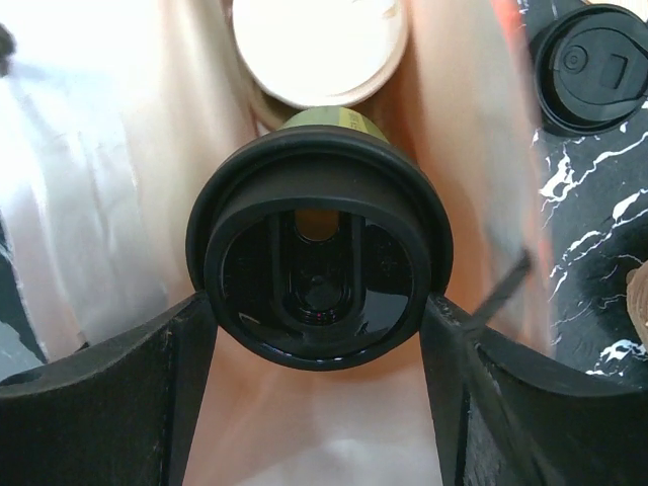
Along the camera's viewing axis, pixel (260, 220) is 12.4 cm out.
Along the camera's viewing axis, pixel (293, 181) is 12.3 cm out.
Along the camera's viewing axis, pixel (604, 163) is 34.1 cm out.
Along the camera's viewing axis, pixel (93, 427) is 7.3 cm out.
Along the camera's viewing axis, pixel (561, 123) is 31.4 cm out.
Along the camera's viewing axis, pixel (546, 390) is 6.2 cm out.
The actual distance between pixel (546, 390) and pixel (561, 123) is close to 30.9 cm.
